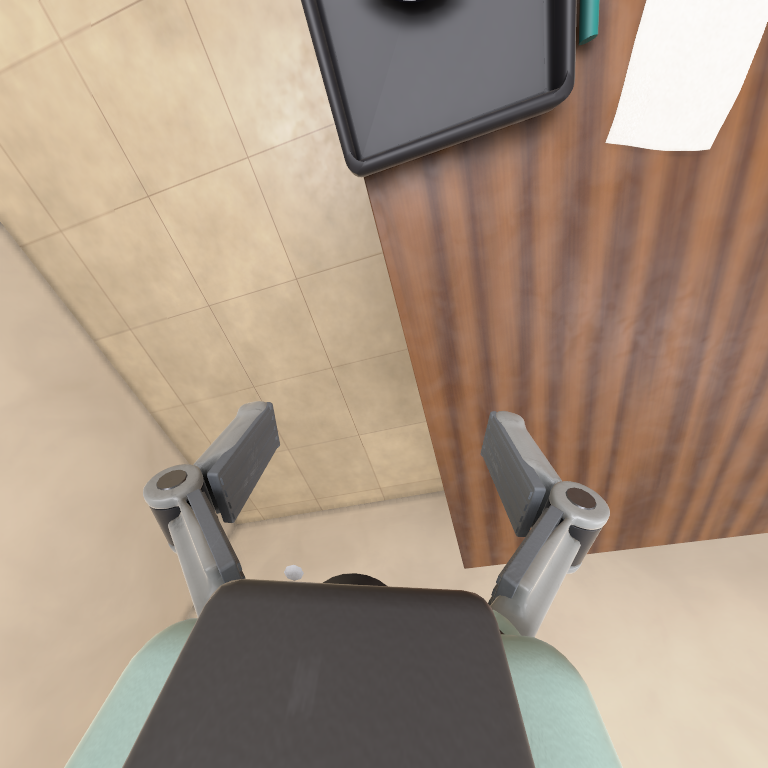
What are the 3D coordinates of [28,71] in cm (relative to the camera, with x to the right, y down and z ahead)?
(-108.8, -95.7, 88.5)

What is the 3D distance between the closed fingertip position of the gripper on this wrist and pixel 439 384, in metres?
0.36

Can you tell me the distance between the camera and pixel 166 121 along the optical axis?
929 mm

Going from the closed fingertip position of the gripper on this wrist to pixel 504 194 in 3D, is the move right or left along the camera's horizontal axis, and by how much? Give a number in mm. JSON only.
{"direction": "right", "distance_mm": 151}

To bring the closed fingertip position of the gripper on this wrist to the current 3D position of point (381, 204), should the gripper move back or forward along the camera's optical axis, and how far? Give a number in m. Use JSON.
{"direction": "forward", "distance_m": 0.232}

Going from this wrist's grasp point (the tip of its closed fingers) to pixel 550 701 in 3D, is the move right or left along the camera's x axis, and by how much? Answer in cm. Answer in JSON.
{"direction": "right", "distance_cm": 2.4}

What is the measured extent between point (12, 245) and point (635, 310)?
195.7 centimetres

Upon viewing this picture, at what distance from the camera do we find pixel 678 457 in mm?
539

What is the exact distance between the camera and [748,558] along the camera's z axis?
1.05 metres

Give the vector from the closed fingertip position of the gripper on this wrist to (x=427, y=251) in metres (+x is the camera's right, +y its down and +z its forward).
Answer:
(0.060, -0.199, 0.256)

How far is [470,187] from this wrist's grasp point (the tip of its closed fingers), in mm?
358

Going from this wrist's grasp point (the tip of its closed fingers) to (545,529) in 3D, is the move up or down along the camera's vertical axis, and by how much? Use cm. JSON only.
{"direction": "down", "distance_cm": 1.9}

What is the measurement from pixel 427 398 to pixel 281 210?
0.95 meters

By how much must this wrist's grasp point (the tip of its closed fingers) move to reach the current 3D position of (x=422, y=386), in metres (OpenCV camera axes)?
(0.067, -0.016, 0.353)

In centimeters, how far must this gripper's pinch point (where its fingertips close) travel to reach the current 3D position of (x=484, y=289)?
34.8

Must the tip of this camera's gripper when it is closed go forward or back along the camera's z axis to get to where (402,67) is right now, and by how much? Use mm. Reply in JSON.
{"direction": "forward", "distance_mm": 167}

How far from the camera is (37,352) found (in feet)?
3.63

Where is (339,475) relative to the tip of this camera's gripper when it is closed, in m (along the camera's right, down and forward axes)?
(-0.251, 0.499, 1.506)

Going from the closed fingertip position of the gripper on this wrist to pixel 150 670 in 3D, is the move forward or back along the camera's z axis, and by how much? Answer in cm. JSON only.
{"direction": "back", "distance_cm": 9.4}

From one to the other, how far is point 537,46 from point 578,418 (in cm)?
49.1
